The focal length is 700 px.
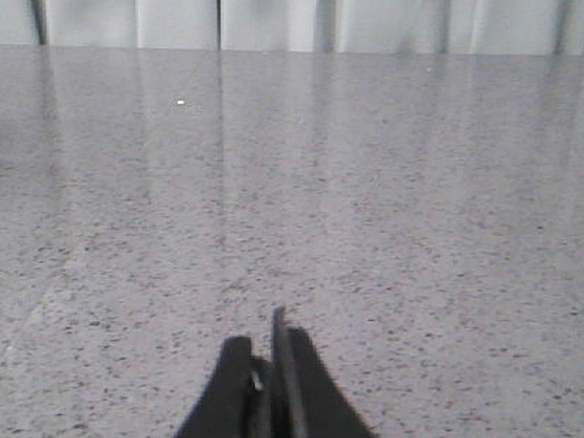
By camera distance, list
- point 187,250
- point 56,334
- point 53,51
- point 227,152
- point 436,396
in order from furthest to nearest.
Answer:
point 53,51, point 227,152, point 187,250, point 56,334, point 436,396

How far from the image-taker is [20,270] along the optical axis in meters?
0.327

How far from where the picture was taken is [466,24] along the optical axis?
0.747m

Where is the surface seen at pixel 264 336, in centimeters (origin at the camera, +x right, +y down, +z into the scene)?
(-1.1, 4.7, 28.5)

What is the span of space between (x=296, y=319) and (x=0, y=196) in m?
0.209

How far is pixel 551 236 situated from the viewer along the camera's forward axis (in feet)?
1.220

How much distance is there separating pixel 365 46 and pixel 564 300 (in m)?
0.498

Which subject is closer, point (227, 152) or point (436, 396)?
point (436, 396)

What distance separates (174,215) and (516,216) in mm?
187

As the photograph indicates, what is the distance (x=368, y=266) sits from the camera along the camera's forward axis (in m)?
0.339

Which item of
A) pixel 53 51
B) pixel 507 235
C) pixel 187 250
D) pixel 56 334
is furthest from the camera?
pixel 53 51

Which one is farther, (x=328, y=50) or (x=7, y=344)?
(x=328, y=50)

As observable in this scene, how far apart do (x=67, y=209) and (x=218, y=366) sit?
31.2 cm

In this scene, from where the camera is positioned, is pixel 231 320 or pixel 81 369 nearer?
pixel 81 369

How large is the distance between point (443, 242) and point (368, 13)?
1.451 ft

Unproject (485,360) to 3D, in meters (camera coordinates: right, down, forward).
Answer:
(0.073, 0.054, 0.276)

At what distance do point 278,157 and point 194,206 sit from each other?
0.311 ft

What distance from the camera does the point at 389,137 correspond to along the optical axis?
0.510 meters

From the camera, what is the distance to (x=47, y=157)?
18.12 inches

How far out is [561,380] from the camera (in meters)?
0.267

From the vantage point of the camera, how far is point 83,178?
1.408 ft

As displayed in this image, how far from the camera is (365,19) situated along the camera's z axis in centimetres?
74.5

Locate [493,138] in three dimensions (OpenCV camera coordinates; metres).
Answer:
(0.144, -0.058, 0.510)
